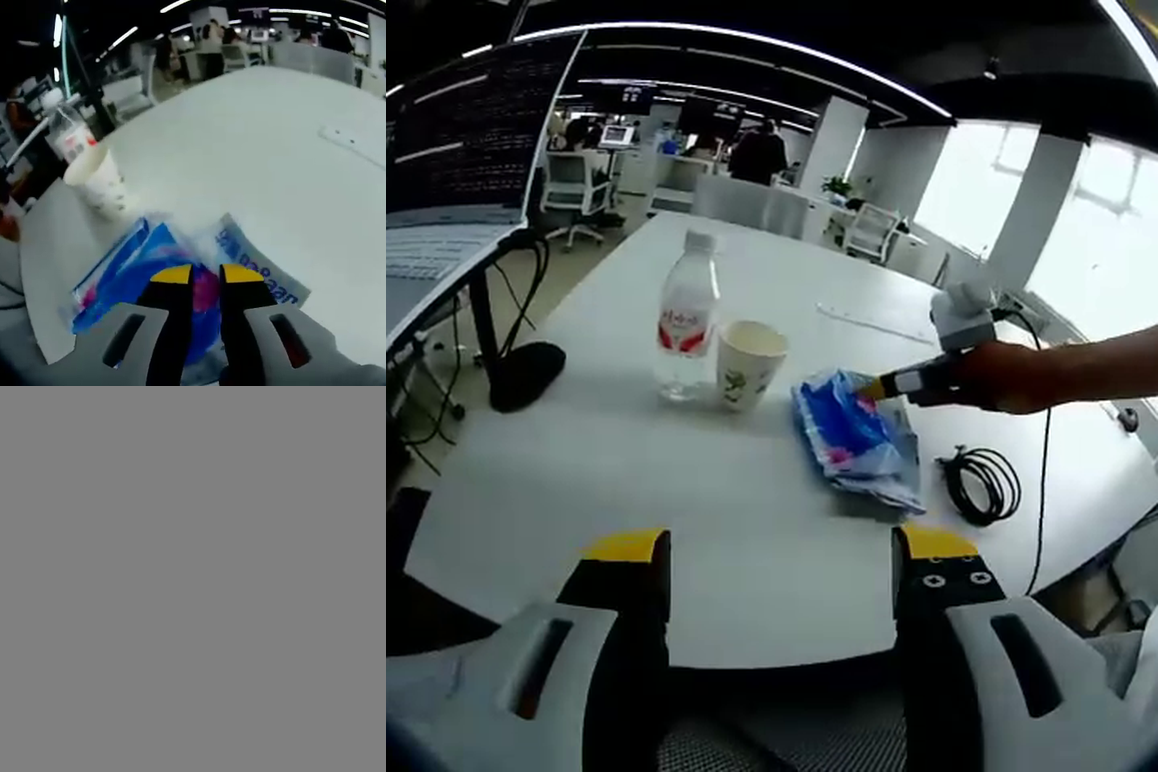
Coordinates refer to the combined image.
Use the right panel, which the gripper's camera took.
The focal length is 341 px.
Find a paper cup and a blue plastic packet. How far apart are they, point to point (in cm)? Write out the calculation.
Paper cup: at (747, 364), depth ≈ 32.0 cm
Blue plastic packet: at (856, 438), depth ≈ 33.7 cm
Difference in the image plane ≈ 13.1 cm
Depth difference = 33.7 − 32.0 = 1.7 cm
Total distance = √(difference in the image plane² + depth difference²) = √(13.1² + 1.7²) = 13.2 cm
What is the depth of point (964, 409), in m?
0.537
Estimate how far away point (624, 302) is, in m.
0.472
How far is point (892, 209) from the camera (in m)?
4.702
